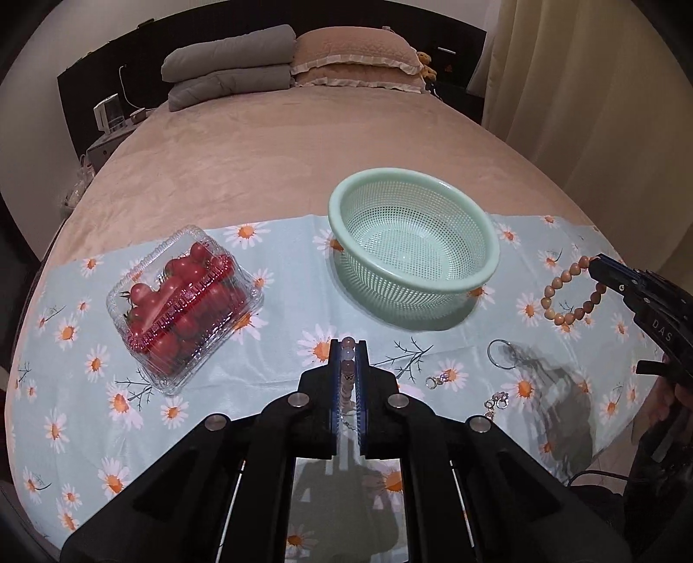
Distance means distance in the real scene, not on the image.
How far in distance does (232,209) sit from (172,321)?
0.233m

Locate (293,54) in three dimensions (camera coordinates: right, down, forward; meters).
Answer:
(-0.246, -1.055, 0.895)

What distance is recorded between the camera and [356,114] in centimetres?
72.2

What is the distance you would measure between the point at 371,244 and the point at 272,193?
0.193 metres

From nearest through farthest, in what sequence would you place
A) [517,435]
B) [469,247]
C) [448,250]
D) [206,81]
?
[517,435] < [469,247] < [448,250] < [206,81]

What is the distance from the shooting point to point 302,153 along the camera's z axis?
514 mm

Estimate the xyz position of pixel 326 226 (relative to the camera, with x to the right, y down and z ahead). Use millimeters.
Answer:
(-26, -75, 367)

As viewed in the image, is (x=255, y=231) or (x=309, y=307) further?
(x=255, y=231)

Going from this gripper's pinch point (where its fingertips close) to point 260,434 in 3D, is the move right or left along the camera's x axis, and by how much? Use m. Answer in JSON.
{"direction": "left", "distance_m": 0.022}

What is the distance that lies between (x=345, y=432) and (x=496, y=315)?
239 mm

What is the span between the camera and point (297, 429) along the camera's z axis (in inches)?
2.61

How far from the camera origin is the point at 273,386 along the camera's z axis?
0.240m

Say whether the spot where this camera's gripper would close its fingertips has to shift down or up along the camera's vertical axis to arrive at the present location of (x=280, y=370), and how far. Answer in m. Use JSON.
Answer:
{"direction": "down", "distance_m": 0.055}

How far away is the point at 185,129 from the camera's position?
0.656m

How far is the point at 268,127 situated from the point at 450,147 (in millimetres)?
501

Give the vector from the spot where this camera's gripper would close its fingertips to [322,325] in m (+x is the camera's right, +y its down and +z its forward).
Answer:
(-0.024, 0.013, 0.153)

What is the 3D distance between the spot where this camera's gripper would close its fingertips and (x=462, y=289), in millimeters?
157

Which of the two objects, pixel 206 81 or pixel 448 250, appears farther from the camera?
pixel 206 81

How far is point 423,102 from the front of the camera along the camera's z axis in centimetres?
95.7

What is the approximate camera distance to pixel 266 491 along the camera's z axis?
4.0 cm

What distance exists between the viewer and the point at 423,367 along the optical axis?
26.4cm

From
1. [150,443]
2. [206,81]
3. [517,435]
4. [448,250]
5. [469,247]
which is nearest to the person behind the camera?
[150,443]

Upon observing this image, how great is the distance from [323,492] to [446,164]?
640mm

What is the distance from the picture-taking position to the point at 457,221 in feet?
1.162

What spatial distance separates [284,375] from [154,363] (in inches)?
5.43

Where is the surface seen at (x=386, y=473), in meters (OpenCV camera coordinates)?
(0.038, 0.175, 0.194)

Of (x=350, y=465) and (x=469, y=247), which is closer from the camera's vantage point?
(x=350, y=465)
